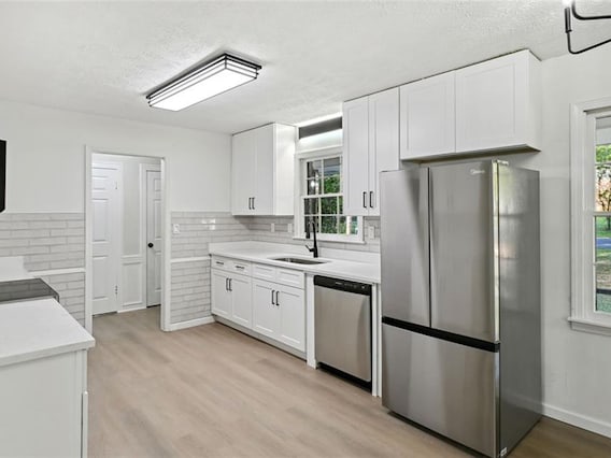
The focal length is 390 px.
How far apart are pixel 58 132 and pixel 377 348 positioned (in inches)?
144

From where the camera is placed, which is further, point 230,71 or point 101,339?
point 101,339

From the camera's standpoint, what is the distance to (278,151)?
454 cm

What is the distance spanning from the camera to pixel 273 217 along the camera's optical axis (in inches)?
201

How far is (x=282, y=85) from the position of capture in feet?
10.5

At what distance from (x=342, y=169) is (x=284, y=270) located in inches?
45.0

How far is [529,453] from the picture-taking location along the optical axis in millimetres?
2370

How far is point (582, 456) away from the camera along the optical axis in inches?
91.8

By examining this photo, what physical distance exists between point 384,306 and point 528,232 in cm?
105

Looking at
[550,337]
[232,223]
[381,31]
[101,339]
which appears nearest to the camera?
[381,31]

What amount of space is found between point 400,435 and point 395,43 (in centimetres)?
246

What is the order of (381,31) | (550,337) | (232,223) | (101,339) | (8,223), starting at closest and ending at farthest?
1. (381,31)
2. (550,337)
3. (8,223)
4. (101,339)
5. (232,223)

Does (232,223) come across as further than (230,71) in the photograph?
Yes

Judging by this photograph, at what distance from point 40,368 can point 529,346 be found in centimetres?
272

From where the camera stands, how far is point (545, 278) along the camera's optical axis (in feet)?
9.14

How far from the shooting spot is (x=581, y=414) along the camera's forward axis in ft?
8.65

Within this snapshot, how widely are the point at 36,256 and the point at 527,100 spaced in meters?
4.33

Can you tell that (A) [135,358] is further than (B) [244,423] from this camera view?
Yes

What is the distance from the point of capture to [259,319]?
418cm

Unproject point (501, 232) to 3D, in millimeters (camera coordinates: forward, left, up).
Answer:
(2295, -1122, -22)

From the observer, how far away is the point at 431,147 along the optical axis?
300cm

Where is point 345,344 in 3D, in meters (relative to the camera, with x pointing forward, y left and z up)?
(3.23, -0.33, -0.95)

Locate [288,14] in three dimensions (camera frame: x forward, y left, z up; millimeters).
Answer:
(2080, 89, 1134)
